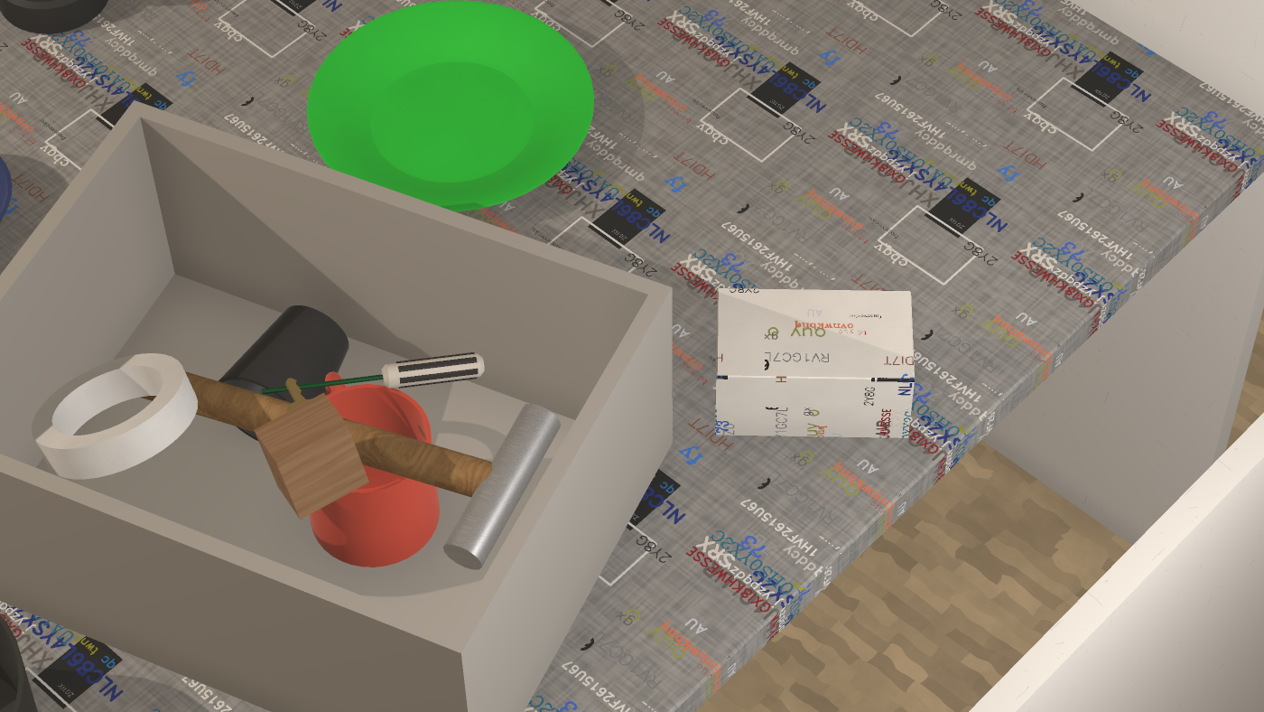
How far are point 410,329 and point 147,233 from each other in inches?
7.78

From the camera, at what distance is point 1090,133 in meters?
2.102

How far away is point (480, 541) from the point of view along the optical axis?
1.721 metres

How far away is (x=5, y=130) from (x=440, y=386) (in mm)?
419

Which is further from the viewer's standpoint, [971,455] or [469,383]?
[971,455]

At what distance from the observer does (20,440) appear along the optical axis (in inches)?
74.28

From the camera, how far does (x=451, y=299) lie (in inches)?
74.61

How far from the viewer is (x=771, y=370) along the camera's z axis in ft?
6.181

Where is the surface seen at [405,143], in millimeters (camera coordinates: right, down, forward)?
(-169, -159, 2098)

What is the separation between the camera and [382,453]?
1.776 meters

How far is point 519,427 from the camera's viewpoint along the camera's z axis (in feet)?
5.776

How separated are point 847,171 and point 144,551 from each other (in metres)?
0.642

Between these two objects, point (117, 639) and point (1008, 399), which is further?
point (1008, 399)

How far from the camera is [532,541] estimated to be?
66.60 inches

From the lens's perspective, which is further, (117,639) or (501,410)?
(501,410)

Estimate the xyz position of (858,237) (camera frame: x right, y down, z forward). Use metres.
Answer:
(0.165, -0.086, 2.043)

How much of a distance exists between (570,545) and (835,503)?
218mm
